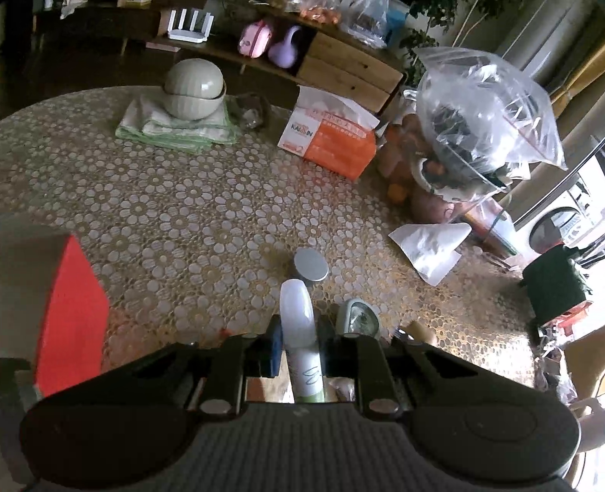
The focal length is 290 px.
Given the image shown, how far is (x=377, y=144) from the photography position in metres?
0.428

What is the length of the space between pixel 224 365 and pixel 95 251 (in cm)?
23.0

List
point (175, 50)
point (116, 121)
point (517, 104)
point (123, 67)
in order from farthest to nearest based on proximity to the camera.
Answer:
1. point (175, 50)
2. point (123, 67)
3. point (116, 121)
4. point (517, 104)

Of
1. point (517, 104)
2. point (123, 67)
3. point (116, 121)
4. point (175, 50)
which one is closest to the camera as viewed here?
point (517, 104)

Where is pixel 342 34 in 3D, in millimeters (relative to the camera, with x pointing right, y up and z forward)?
(210, 1097, 1186)

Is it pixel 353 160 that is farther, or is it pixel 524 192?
pixel 524 192

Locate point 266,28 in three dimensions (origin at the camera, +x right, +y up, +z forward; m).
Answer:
(-0.181, 1.131, 1.172)

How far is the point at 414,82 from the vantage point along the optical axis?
1.257m

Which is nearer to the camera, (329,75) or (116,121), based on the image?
(116,121)

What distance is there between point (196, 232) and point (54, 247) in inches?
6.56

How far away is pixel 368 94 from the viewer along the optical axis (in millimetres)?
1363

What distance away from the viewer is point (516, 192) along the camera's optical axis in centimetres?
129.2

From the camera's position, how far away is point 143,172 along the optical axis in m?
0.292

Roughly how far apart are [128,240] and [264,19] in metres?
1.531

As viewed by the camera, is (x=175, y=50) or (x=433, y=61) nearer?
(x=433, y=61)

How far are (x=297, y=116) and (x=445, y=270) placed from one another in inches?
12.18

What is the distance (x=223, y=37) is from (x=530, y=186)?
6.483 ft

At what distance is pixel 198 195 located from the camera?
30.5 cm

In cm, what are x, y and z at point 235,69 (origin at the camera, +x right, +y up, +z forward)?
(-39.5, 105.1, 144.5)

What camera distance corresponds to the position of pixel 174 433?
47 mm

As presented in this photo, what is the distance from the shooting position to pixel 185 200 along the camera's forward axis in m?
0.295

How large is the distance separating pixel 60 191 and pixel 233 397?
1.053ft

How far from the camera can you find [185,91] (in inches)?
12.07
